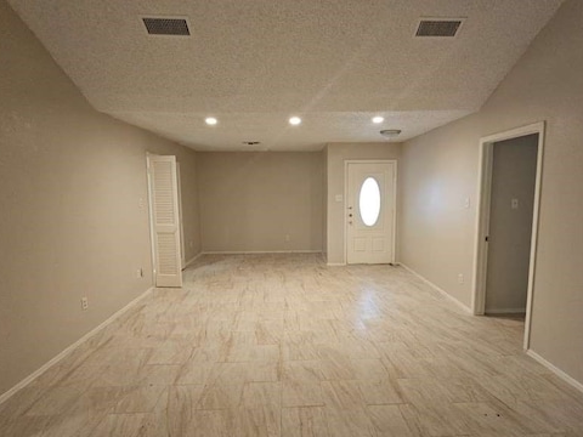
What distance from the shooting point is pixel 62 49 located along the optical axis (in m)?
2.67

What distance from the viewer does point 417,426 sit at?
1948mm

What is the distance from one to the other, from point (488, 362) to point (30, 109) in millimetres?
4312

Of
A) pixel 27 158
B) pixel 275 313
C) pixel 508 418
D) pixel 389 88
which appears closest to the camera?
pixel 508 418

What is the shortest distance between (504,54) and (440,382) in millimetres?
2847

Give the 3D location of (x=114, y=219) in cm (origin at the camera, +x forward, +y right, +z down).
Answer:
(377, -207, 1)

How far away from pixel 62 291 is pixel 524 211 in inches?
191

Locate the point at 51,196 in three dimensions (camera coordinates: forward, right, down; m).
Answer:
(2.78, -2.06, -0.19)

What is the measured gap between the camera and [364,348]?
2.91m

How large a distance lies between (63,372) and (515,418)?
3415mm

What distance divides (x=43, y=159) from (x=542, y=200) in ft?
13.8

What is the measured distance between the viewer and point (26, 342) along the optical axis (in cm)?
250

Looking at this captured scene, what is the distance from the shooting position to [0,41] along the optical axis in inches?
89.1

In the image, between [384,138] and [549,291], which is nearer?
[549,291]

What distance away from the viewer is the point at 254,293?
15.0 ft

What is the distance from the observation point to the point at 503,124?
3.02 metres

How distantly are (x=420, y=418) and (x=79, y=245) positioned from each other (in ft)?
10.8

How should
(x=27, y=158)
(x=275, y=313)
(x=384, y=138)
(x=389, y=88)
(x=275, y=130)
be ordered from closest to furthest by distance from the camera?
(x=27, y=158) < (x=389, y=88) < (x=275, y=313) < (x=275, y=130) < (x=384, y=138)

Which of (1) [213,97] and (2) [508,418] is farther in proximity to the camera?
(1) [213,97]

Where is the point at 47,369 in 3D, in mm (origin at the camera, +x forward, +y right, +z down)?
(2685, -2021, 1259)

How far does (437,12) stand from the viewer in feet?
7.57

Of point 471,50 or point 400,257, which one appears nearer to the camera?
point 471,50

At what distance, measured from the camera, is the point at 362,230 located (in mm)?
6057
